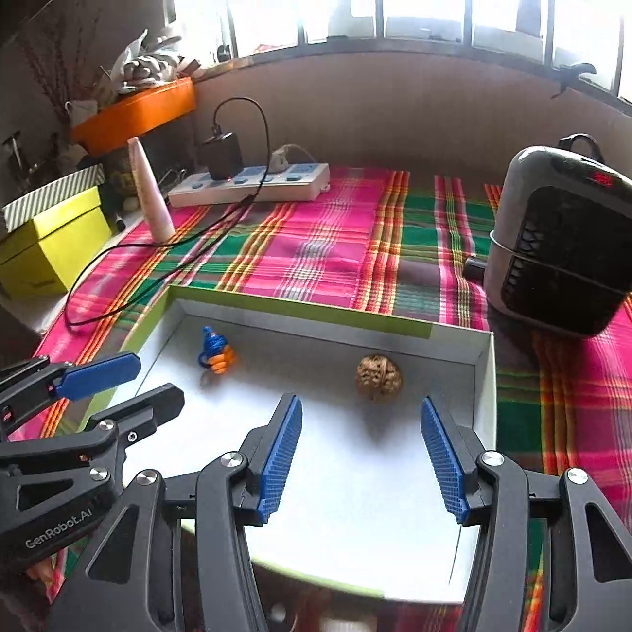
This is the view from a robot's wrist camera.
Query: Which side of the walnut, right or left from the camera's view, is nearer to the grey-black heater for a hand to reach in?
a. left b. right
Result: b
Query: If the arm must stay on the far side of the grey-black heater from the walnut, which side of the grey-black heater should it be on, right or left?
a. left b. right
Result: b
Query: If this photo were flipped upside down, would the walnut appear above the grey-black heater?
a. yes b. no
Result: a
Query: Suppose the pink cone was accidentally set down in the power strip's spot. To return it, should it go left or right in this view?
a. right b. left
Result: b
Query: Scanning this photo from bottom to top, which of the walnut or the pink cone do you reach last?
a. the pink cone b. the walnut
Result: a
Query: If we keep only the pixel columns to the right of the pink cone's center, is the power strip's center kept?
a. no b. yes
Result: b
